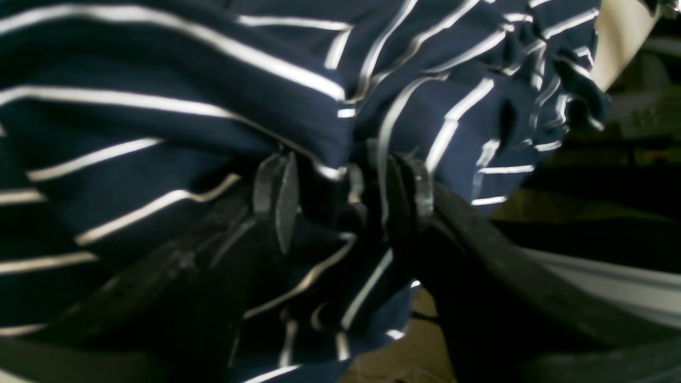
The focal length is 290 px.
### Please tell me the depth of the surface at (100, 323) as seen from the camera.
5.0 cm from the camera.

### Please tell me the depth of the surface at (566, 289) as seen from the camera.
5.6 cm from the camera.

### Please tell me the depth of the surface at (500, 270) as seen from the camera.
6.0 cm from the camera.

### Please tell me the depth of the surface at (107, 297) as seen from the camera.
5.5 cm from the camera.

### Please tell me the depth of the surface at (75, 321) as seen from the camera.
5.0 cm from the camera.

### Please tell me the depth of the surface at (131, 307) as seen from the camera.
5.3 cm from the camera.

